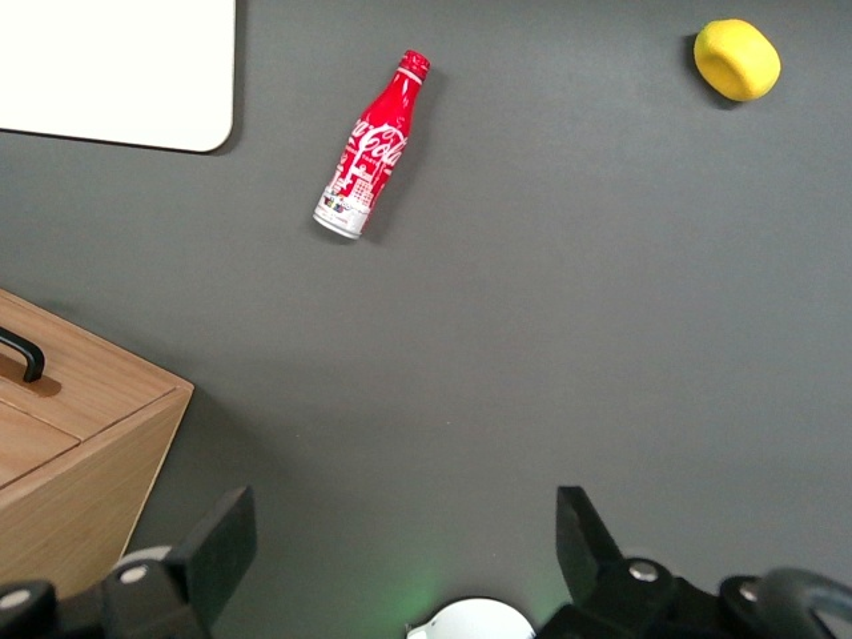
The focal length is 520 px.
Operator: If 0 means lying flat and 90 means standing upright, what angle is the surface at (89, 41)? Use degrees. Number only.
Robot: 0
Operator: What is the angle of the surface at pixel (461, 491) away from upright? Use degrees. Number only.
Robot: 90
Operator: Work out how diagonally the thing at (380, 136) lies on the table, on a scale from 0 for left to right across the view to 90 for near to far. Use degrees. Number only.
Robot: 62
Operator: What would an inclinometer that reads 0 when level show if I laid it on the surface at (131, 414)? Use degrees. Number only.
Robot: 87
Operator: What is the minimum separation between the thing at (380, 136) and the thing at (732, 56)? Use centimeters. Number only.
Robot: 25.1
